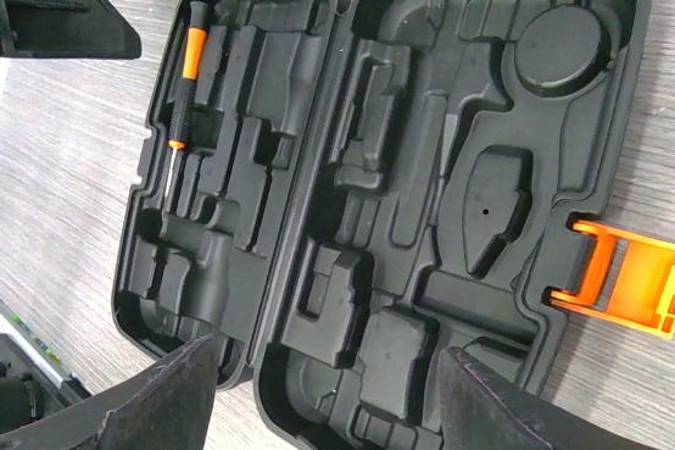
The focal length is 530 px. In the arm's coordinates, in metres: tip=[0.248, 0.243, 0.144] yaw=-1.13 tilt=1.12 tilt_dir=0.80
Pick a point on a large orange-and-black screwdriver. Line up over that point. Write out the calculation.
Large orange-and-black screwdriver: pixel (179, 128)
Where the gripper would land: (487, 355)
Gap right in the picture ≈ -0.192 m
Gap up in the picture ≈ 0.150 m
Picture right, in the arm's axes = (cos(yaw), sin(yaw)) = (cos(-1.13), sin(-1.13)) = (0.427, -0.904)
Picture up, in the arm's axes = (-sin(yaw), cos(yaw)) = (0.904, 0.427)
Move = gap right × picture right + gap up × picture up = -0.192 × (0.427, -0.904) + 0.150 × (0.904, 0.427) = (0.054, 0.238) m
Goal = tip + move = (0.248, 0.243) + (0.054, 0.238) = (0.302, 0.481) m
Length of the move = √(0.054² + 0.238²) = 0.244 m
Lined up to begin with (within 0.02 m)? 0.244 ≥ 0.02, so no
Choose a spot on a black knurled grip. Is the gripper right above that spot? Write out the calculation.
Black knurled grip: pixel (187, 84)
Where the gripper would land: (487, 355)
Gap right in the picture ≈ -0.185 m
Gap up in the picture ≈ 0.179 m
Picture right, in the arm's axes = (cos(yaw), sin(yaw)) = (cos(-1.13), sin(-1.13)) = (0.427, -0.904)
Picture up, in the arm's axes = (-sin(yaw), cos(yaw)) = (0.904, 0.427)
Move = gap right × picture right + gap up × picture up = -0.185 × (0.427, -0.904) + 0.179 × (0.904, 0.427) = (0.083, 0.244) m
Goal = tip + move = (0.248, 0.243) + (0.083, 0.244) = (0.331, 0.487) m
Length of the move = √(0.083² + 0.244²) = 0.258 m
Lined up (within 0.02 m)? 0.258 ≥ 0.02, so no
